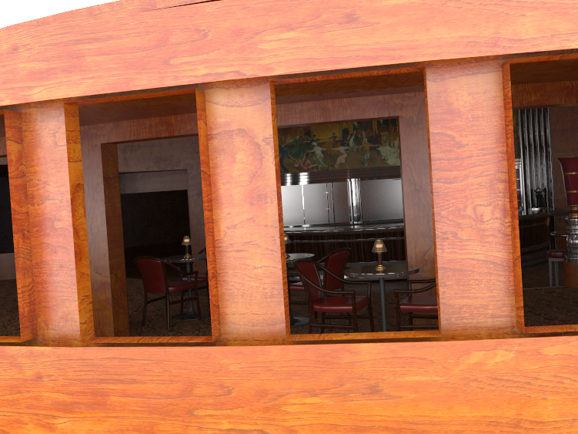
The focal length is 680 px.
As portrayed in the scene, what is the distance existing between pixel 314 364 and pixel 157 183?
12458 millimetres

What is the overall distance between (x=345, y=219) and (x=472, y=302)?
1216cm

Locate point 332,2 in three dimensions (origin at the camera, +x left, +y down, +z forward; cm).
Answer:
(-23, -113, 361)

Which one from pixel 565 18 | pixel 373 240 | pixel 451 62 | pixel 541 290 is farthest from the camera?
pixel 373 240

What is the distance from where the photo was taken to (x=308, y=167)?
1566 cm

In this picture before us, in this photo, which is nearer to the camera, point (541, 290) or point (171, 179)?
point (541, 290)

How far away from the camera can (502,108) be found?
3.75m

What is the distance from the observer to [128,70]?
12.6 feet

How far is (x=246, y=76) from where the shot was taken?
3.70 m

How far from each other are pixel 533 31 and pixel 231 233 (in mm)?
1958

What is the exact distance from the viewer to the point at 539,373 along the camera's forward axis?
3.59 meters

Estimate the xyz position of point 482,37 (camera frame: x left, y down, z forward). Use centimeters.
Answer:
(-99, -92, 353)

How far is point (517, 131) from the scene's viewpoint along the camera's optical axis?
15.9 metres

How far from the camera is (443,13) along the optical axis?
354 cm

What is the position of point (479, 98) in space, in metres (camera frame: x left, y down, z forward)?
(-1.04, -0.65, 3.76)

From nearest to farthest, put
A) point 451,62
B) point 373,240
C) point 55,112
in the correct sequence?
point 451,62, point 55,112, point 373,240

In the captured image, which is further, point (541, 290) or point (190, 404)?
point (541, 290)

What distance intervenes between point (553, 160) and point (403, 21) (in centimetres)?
1324

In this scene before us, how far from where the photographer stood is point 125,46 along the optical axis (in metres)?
3.83

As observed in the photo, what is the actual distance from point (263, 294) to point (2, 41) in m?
2.18

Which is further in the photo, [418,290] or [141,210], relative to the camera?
[141,210]

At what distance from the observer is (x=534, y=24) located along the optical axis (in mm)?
3513

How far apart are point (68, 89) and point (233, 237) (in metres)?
1.29
